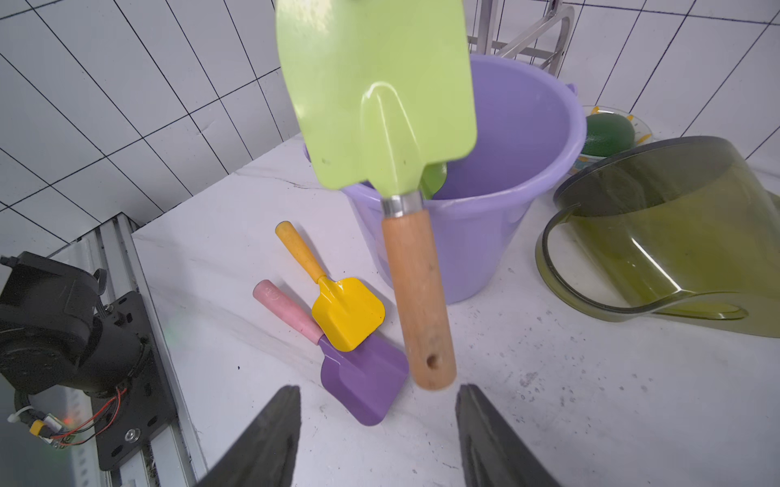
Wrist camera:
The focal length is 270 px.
1. Measuring the smooth wooden handle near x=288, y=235's sideways offset from the gripper along the camera's right-to-left axis, is it positive or negative? Format: JSON
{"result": "positive"}
2. To bring the smooth wooden handle within the gripper's grasp, should the gripper travel toward the camera image's left side? Format: JSON
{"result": "yes"}
3. Starting at the middle of the photo, does the path to the bucket near x=508, y=95 head towards or away from the right border? Format: JSON
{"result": "towards"}
